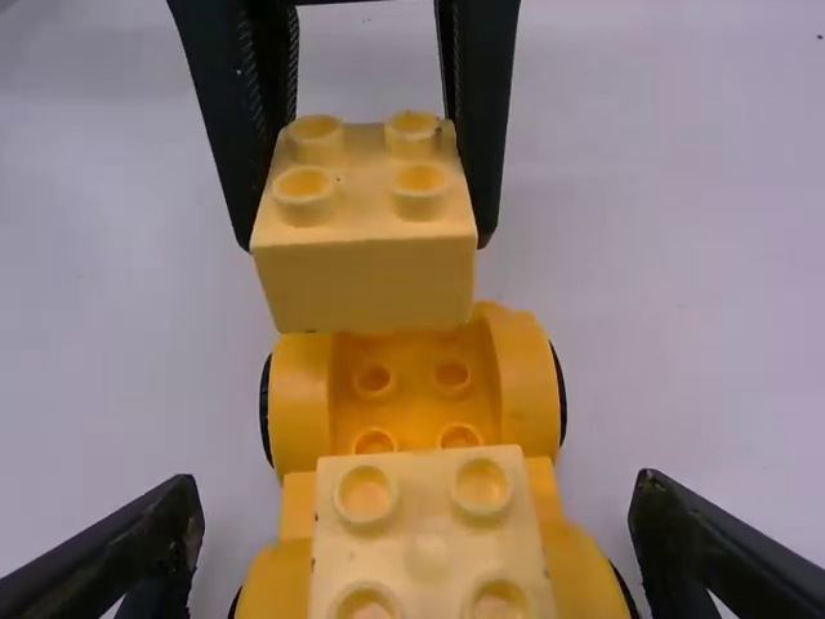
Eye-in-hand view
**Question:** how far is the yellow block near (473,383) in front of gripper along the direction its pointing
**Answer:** roughly 0.6 inches

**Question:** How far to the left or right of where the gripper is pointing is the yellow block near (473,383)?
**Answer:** right 0.4 inches

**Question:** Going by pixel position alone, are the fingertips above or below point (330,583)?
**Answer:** above

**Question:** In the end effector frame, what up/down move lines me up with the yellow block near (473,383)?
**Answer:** up 0.6 inches

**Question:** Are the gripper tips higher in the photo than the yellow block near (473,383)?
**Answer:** no

